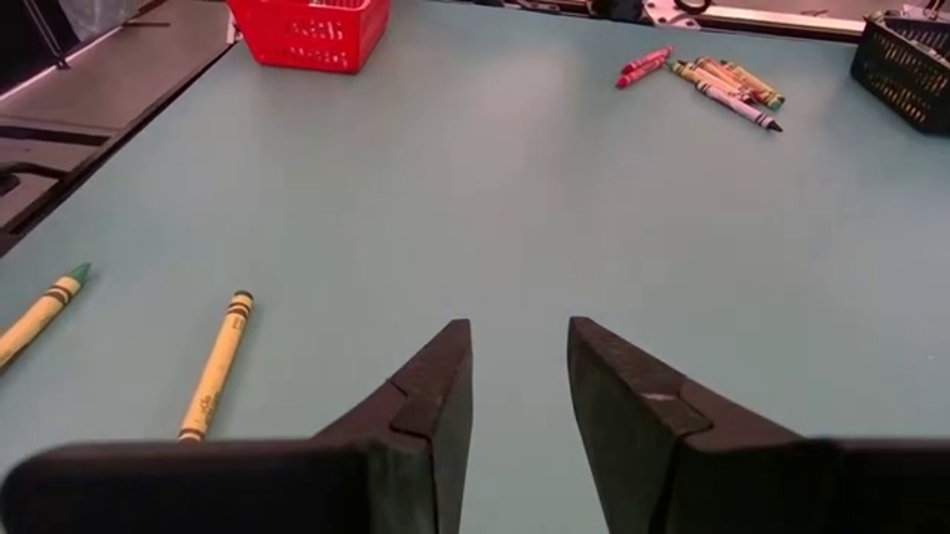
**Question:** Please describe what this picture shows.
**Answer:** A dark two-fingered gripper is positioned over a grey-green table on which crayons lie scattered, with a red basket and a black basket near the far edge.

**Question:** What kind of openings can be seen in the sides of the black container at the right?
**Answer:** Rows of small perforations

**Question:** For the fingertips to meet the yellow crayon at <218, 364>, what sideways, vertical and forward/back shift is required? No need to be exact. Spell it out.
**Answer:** Eleven centimetres left / five centimetres down / seven centimetres forward

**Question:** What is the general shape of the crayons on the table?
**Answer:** Cylindrical with tapered tips

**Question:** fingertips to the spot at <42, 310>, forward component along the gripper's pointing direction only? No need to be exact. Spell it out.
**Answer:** Nine centimetres

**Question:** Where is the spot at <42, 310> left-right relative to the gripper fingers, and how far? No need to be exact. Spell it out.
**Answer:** Nineteen centimetres left

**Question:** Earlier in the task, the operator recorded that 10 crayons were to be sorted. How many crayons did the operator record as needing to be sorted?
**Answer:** The operator recorded that 10 crayons were to be sorted.

